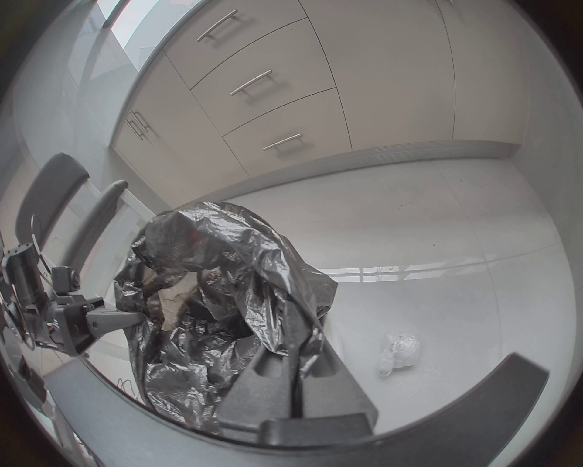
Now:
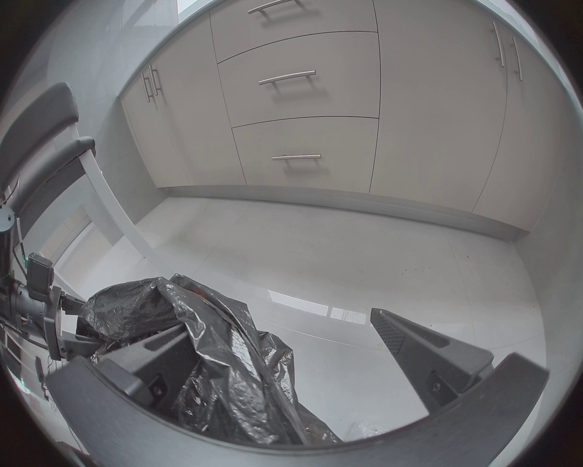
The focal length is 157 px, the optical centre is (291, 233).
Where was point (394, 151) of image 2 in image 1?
[359, 109]
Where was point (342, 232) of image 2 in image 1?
[341, 191]
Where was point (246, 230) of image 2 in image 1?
[262, 214]
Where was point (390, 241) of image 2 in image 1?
[384, 186]
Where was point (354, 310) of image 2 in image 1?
[363, 248]
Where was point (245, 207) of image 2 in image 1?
[255, 197]
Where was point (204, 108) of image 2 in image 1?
[193, 128]
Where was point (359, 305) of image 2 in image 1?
[366, 243]
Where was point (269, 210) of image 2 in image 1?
[276, 193]
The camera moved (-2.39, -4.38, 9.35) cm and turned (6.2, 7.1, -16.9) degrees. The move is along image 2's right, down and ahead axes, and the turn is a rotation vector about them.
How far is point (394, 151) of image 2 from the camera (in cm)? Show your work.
Match in image 1: (359, 109)
Lens distortion: too large to triangulate
Estimated depth ≈ 34.7 cm
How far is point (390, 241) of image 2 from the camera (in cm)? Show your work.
Match in image 1: (384, 186)
Lens distortion: too large to triangulate
Estimated depth ≈ 45.4 cm
